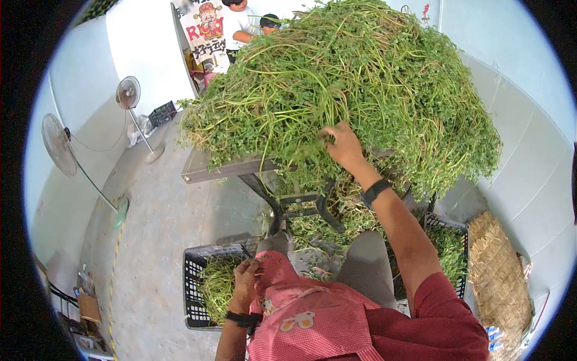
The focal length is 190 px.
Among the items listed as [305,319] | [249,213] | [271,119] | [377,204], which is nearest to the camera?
[305,319]

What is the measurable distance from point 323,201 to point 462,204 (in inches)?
45.19

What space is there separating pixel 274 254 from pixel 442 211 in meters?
1.37

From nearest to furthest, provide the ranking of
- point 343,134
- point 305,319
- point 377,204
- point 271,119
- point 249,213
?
point 305,319 → point 377,204 → point 343,134 → point 271,119 → point 249,213

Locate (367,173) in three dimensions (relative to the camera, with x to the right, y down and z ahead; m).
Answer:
(0.122, -0.021, 0.354)

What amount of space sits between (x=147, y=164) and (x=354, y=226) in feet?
7.86

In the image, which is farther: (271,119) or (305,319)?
(271,119)

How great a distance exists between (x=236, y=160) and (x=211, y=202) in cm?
95.8

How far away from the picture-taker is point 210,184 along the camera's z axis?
139.2 cm

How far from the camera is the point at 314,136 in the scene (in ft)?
1.50

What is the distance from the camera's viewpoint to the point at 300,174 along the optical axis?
783 mm

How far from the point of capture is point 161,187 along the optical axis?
137.7cm

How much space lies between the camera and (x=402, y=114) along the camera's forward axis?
1.625 feet

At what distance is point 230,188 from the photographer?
53.11 inches

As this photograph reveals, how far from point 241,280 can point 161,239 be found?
1.19 meters

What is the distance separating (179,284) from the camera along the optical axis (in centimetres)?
86.3

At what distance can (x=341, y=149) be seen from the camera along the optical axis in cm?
38.2

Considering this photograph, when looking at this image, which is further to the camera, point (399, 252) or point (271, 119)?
point (271, 119)

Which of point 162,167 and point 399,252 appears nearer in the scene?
point 399,252

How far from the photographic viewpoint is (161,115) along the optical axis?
99.59 inches

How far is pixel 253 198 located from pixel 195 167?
827 mm

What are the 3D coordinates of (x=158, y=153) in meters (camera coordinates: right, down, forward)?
(-1.956, -0.410, 1.856)

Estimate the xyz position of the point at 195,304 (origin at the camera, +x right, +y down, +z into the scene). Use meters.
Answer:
(-0.565, 0.614, 0.674)
